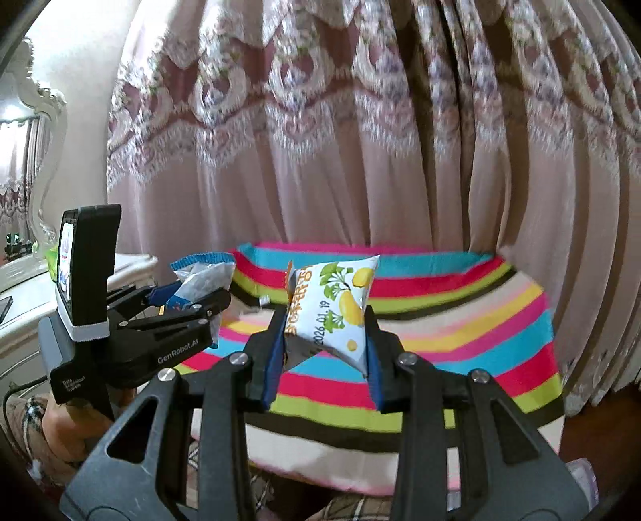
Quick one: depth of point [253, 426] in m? 0.307 meters
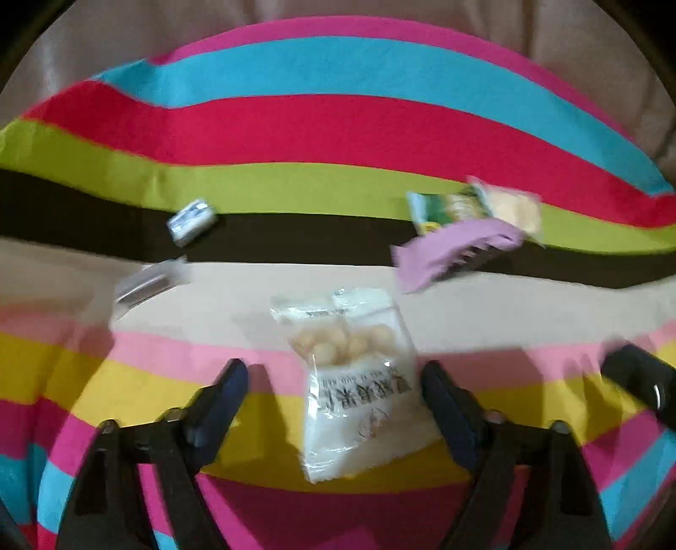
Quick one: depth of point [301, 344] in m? 0.121 meters
